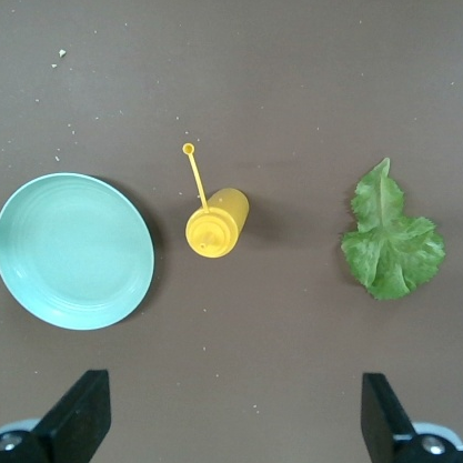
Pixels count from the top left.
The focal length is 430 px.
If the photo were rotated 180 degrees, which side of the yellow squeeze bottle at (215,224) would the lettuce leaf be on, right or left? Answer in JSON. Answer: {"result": "left"}
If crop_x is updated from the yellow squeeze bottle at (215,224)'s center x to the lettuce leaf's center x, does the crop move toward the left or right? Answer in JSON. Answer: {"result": "right"}
